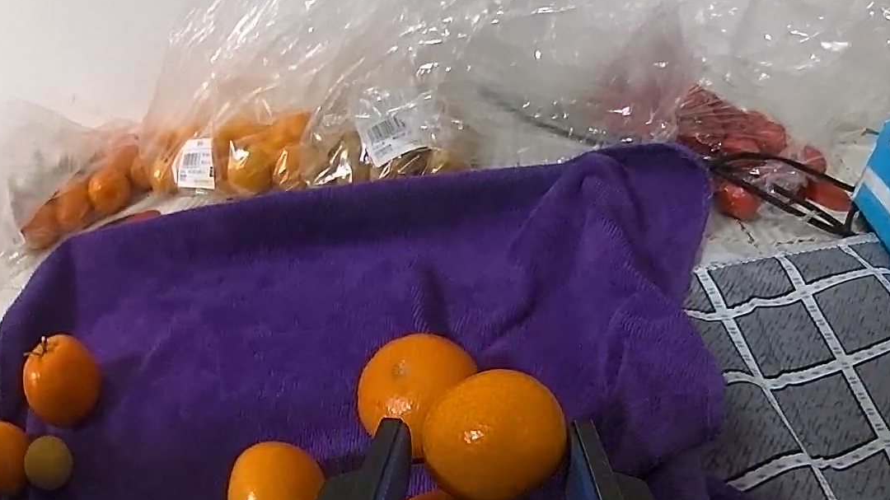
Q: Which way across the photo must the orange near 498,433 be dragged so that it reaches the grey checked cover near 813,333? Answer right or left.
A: right
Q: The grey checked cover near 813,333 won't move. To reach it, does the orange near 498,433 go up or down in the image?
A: up
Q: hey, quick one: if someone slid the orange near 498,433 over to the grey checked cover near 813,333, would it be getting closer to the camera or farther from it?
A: farther
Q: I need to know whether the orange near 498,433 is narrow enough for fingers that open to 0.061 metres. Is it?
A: Yes
